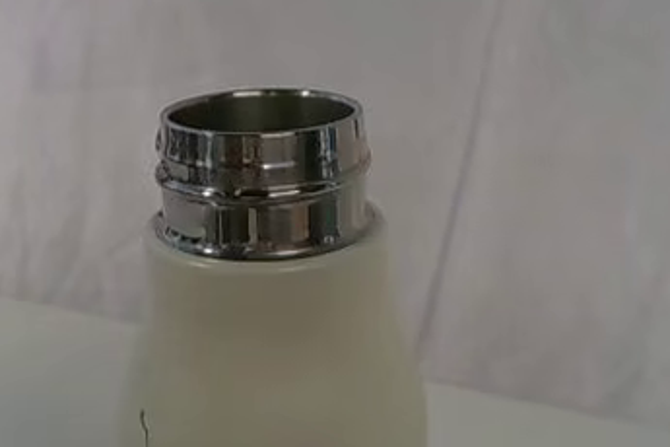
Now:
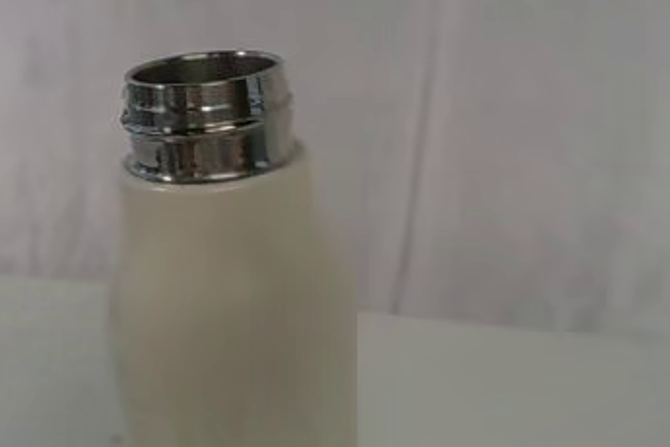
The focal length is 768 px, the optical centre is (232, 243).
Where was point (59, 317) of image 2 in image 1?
[48, 351]
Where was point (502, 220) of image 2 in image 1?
[538, 284]
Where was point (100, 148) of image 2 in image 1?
[105, 167]
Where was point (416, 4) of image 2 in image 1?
[469, 44]
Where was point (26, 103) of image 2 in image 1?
[29, 112]
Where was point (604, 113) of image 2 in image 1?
[664, 180]
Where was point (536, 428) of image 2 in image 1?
out of view
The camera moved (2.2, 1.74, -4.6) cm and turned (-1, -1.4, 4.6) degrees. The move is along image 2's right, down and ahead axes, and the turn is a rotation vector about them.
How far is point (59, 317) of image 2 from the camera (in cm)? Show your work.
In image 1: (48, 351)
Lens distortion: small
With the camera's turn undone = (48, 351) rotated by (1, 1.4, -4.6) degrees = (77, 350)
Parallax in y = 350 − 317 = 33 px
Pixels from centre = 350 − 243 = 107 px
Depth = (focal length × move down − pixels from centre × move ahead) / parallax = (768 × 1.74 − 107 × (-4.6)) / 33 = (1336.32 − (-492.2)) / 33 = 1828.52 / 33 = 55.4 cm
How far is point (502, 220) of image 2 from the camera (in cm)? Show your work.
In image 1: (538, 284)
Lens distortion: small
With the camera's turn undone = (538, 284) rotated by (1, 1.4, -4.6) degrees = (562, 245)
Parallax in x = 562 − 502 = 60 px
Pixels from centre = 562 − 232 = 330 px
Depth = (focal length × move right − pixels from centre × move ahead) / parallax = (768 × 2.2 − 330 × (-4.6)) / 60 = (1689.6 − (-1518)) / 60 = 3207.6 / 60 = 53.5 cm
